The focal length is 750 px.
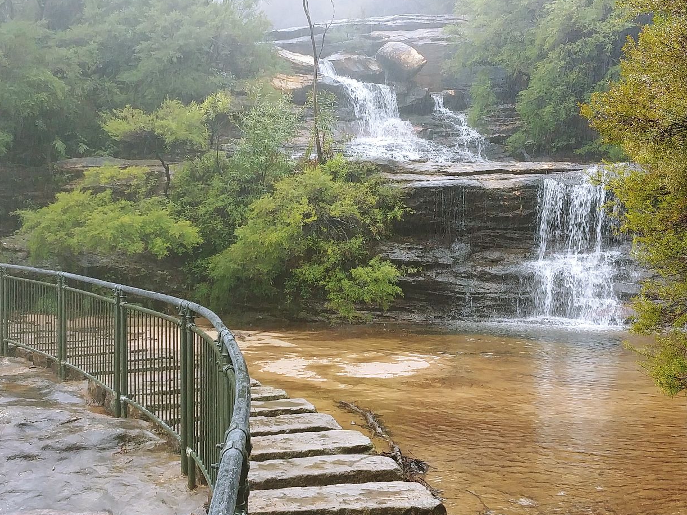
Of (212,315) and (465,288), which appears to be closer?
(212,315)

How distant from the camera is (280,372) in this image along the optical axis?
1098 cm

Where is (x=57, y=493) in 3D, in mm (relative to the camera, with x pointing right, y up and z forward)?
(-1990, -1646, 5098)

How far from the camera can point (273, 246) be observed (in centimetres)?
1690

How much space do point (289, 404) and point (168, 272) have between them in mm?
13152

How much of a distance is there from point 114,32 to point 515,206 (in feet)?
48.1

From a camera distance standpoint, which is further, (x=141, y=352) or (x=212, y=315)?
(x=141, y=352)

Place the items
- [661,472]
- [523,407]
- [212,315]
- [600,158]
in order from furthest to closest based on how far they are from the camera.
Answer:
[600,158] > [523,407] > [661,472] > [212,315]

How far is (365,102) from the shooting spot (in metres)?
29.1

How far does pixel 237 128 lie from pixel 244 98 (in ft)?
5.14

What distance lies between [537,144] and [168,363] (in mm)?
23474

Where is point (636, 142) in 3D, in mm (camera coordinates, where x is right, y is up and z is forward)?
(2398, 942, 6373)

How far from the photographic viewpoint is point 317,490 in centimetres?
405

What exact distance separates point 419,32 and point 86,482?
32382 millimetres

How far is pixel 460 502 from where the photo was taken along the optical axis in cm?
573

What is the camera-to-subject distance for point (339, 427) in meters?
5.25

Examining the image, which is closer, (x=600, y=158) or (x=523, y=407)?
(x=523, y=407)

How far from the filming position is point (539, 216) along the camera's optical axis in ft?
63.3

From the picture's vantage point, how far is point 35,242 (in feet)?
53.6

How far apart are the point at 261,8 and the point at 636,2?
5799cm

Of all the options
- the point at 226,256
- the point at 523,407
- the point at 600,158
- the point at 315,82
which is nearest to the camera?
the point at 523,407

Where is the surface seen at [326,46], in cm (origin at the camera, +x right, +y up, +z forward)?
(-83, 975, 3485)

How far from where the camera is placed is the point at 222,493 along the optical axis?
1.35m
